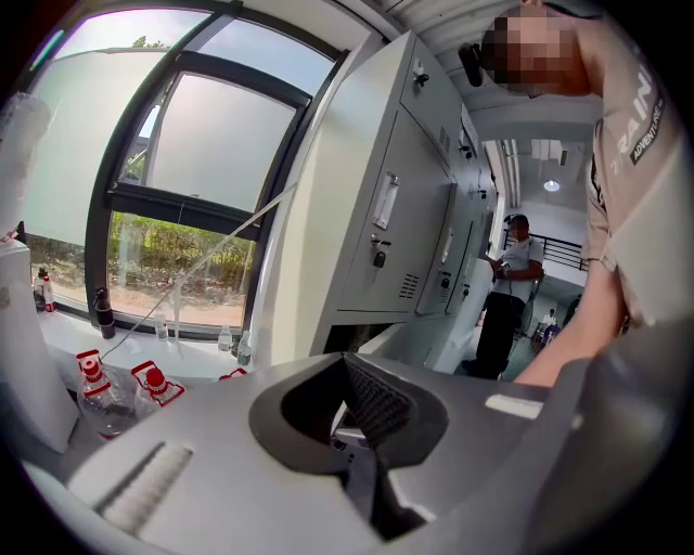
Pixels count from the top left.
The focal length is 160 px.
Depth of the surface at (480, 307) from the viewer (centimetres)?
103.4 cm
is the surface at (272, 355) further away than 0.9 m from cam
no
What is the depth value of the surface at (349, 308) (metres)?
0.299 m
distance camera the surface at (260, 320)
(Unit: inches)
24.9 in
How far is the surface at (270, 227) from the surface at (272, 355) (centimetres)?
61.6 cm
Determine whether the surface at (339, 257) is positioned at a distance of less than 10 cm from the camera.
no
